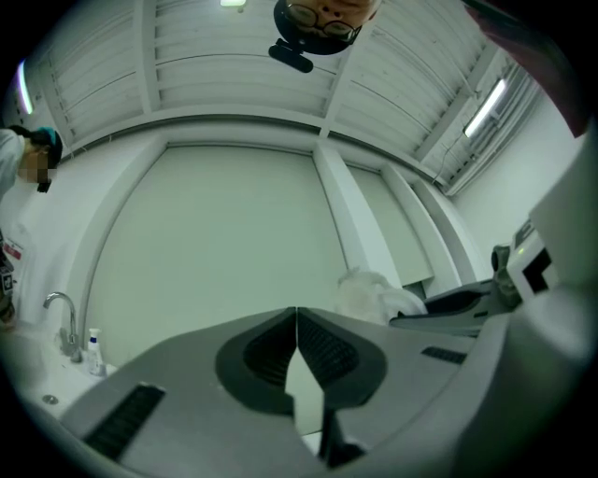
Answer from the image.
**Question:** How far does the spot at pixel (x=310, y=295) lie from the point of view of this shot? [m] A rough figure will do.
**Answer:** about 0.66 metres

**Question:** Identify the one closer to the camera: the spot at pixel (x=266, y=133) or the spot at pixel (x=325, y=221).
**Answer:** the spot at pixel (x=325, y=221)

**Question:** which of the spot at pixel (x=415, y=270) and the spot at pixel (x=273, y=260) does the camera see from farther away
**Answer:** the spot at pixel (x=415, y=270)

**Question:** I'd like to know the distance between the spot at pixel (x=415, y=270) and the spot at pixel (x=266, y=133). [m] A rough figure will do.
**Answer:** about 1.80 metres

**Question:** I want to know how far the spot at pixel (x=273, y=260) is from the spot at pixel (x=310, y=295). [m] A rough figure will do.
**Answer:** about 0.26 metres

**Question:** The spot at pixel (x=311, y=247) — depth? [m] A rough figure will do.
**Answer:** about 0.81 metres

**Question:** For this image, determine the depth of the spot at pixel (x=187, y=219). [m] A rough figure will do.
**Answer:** about 0.66 metres

